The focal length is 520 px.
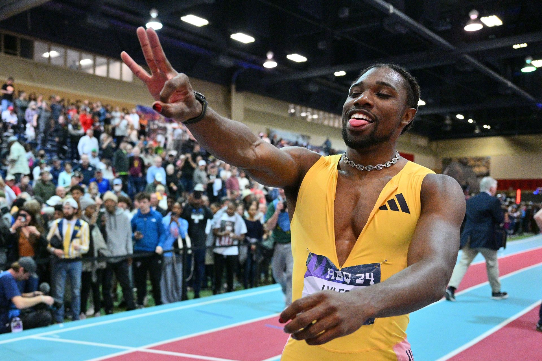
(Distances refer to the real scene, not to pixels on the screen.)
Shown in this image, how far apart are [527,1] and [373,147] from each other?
645 inches

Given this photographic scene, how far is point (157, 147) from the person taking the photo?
15.9m

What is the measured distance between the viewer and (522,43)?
54.9ft

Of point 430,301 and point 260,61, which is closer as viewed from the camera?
point 430,301

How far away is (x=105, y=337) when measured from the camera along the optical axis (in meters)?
6.86

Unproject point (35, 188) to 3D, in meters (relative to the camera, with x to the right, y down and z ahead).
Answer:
(-4.91, 0.17, 10.83)

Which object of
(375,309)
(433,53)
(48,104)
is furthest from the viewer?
(433,53)

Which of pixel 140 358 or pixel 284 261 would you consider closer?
pixel 140 358

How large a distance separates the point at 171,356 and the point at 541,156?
4064 centimetres

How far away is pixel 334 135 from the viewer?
1256 inches

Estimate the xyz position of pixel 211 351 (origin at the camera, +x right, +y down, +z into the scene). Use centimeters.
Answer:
(-73, 208, 630)

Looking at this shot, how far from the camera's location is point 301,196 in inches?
87.2

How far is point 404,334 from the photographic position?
2.09m

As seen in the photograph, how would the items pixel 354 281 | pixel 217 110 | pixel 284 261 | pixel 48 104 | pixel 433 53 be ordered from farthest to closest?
pixel 217 110 → pixel 433 53 → pixel 48 104 → pixel 284 261 → pixel 354 281

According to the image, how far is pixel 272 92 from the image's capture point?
26.8 metres

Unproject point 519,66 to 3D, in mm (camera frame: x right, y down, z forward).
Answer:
(11220, -5149, 23391)

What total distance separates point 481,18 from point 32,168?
13.2 m

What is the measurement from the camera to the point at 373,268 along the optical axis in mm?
1964

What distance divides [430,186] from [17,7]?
12.7 meters

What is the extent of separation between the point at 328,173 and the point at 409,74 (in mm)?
561

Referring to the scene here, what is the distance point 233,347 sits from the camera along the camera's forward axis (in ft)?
21.4

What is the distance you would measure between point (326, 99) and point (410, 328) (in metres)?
23.8

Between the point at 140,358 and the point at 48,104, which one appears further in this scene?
the point at 48,104
